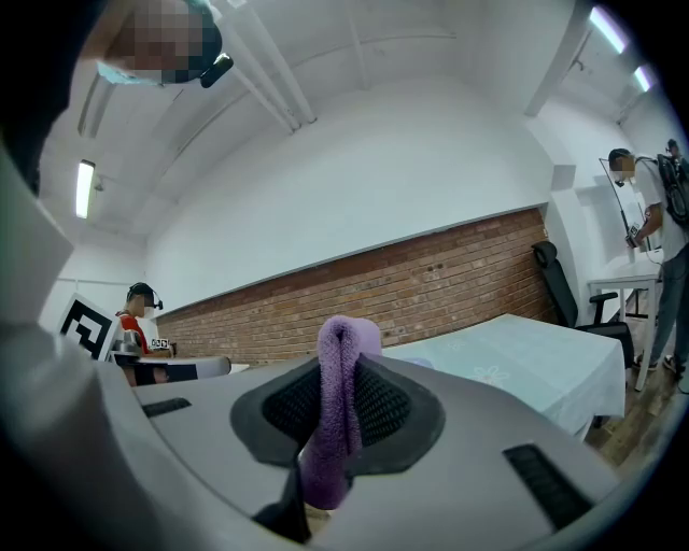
* **pixel (x=215, y=219) to the purple cloth at (x=343, y=377) straight line:** 193.5 cm.
* **viewer distance to the purple cloth at (x=343, y=377):** 8.5 cm.
* **pixel (x=345, y=166) distance from lens:** 105.2 cm.
* **foreground pick, pixel (x=345, y=255) vs pixel (x=215, y=219):** Pixel (x=345, y=255).
